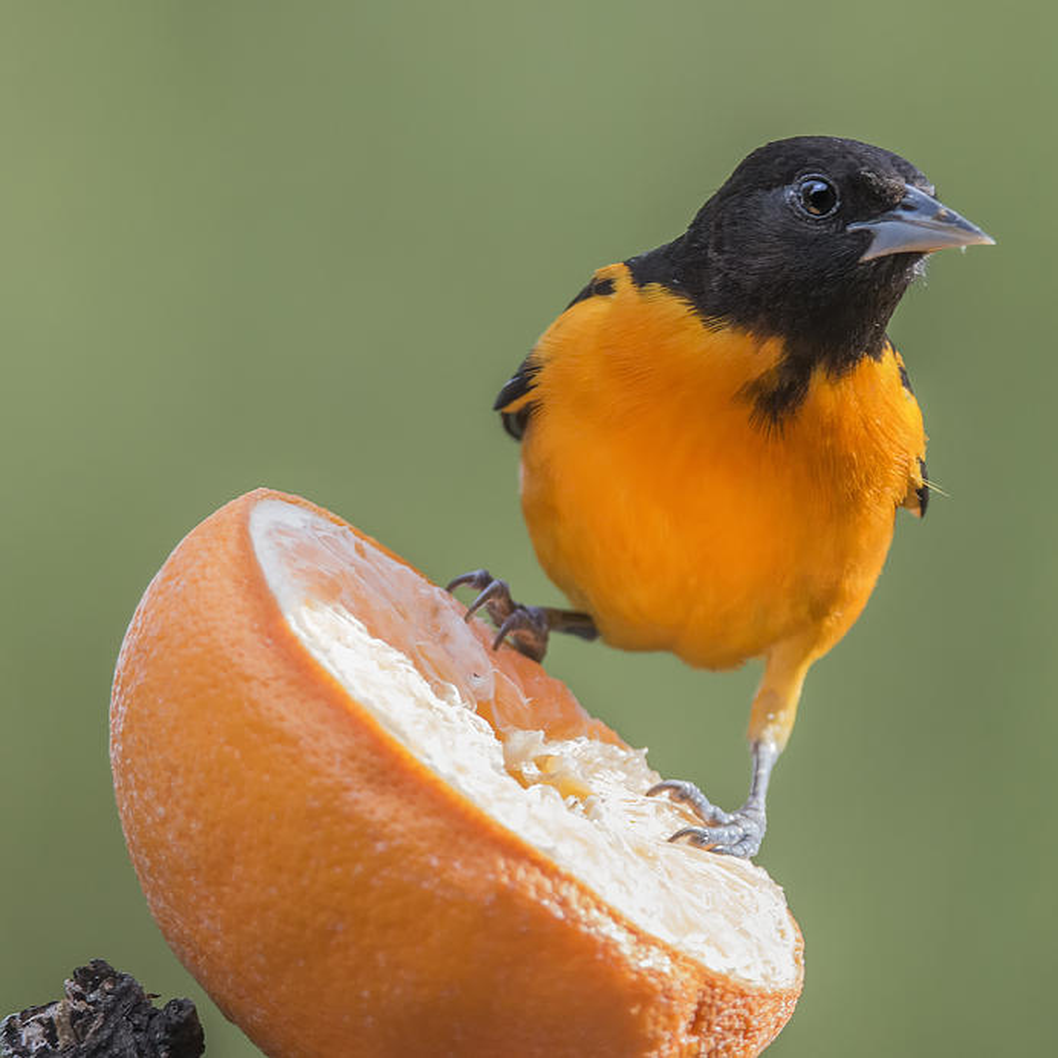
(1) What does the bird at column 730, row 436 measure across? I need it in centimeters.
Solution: 4.6cm
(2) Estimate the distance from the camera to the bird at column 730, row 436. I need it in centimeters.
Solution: 22.5cm
